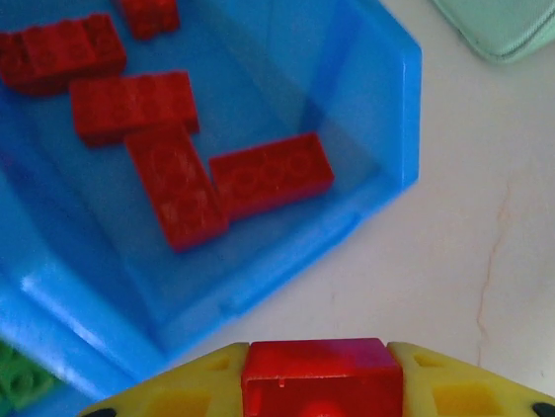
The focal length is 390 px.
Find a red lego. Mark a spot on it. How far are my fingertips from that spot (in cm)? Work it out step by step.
Where the fingertips would meet: pixel (323, 365), depth ≈ 9.4 cm
Red lego: pixel (323, 398), depth ≈ 7.0 cm
Forward = object depth − fingertip depth = 7.0 − 9.4 = -2.4 cm
Right of the fingertips ≈ 0.0 cm
Down from the fingertips ≈ -0.3 cm
Total distance = √(forward² + right² + down²) = √((-2.4)² + 0.0² + (-0.3)²) = 2.4 cm
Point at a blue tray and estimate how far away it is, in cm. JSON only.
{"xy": [283, 60], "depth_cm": 21.6}
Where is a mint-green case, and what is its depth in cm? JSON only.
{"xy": [506, 21], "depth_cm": 26.8}
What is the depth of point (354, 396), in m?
0.071
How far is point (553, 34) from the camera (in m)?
0.267
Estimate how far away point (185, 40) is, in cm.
25.5
